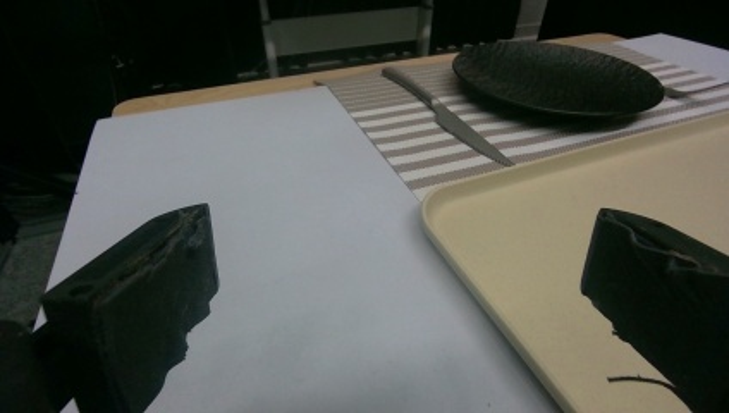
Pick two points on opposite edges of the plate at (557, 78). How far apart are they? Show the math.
True span ≈ 20.5 cm
Edges: (452, 66), (663, 92)
Span in the image = √((663 - 452)² + (92 - 66)²) = 213 px
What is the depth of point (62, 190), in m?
1.144
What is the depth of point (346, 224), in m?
0.245
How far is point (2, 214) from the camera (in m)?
1.069
